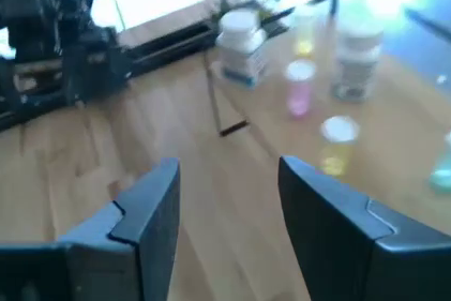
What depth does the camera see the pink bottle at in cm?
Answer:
33.7
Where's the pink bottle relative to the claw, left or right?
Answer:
right
